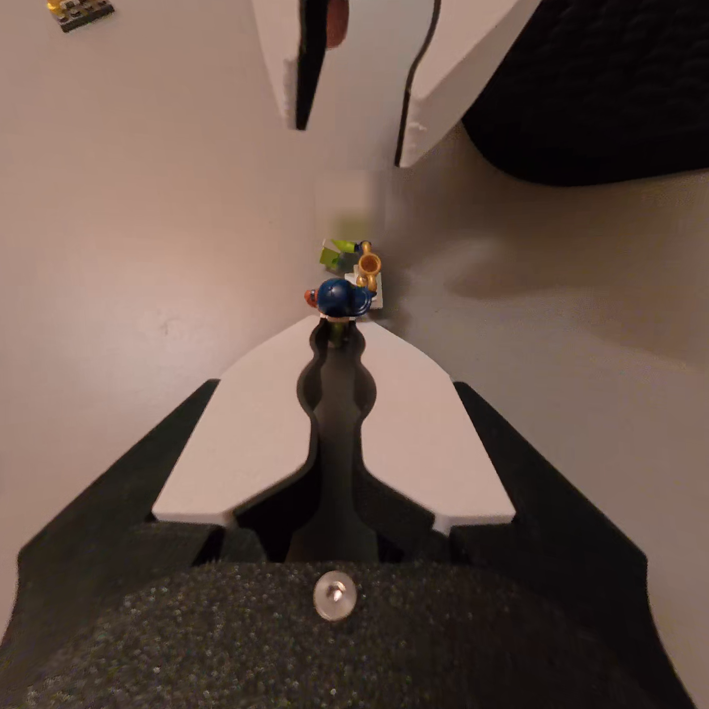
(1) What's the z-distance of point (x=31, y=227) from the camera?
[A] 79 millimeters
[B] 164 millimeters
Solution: [B]
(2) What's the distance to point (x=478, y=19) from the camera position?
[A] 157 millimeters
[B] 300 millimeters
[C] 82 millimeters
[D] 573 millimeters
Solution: [C]
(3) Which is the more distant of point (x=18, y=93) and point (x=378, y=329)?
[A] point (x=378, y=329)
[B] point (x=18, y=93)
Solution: [B]
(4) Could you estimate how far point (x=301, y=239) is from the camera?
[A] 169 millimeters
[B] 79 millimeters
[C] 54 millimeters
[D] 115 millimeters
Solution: [A]
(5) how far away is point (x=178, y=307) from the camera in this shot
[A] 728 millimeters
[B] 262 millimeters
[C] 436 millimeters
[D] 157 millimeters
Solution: [D]
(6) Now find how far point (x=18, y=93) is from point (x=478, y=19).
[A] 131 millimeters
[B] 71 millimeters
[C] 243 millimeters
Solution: [C]
